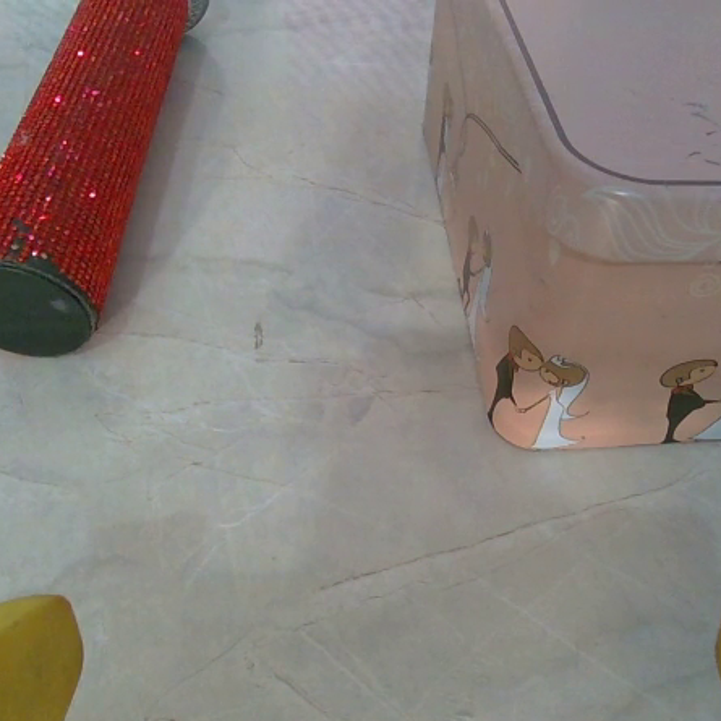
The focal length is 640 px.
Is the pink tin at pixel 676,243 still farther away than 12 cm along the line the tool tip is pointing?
No
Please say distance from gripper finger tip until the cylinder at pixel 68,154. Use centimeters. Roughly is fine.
I'd put it at 17 cm.
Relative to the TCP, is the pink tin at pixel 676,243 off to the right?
Yes
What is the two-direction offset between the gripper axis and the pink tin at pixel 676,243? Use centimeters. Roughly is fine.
Shift 5 cm right and 5 cm up.
